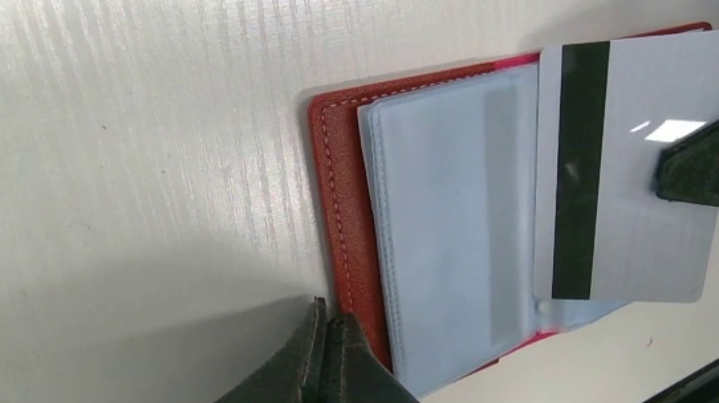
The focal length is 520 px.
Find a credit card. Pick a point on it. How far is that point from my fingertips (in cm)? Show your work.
Where the fingertips would meet: pixel (336, 325), depth ≈ 14.9 cm
Credit card: pixel (648, 187), depth ≈ 15.8 cm
Forward = object depth - fingertip depth = 15.8 - 14.9 = 0.9 cm
Right of the fingertips ≈ 9.5 cm
Down from the fingertips ≈ -4.1 cm
Total distance = sqrt(forward^2 + right^2 + down^2) = sqrt(0.9^2 + 9.5^2 + (-4.1)^2) = 10.4 cm
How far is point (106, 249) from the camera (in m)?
0.12
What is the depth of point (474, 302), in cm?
16.7
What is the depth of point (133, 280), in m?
0.12
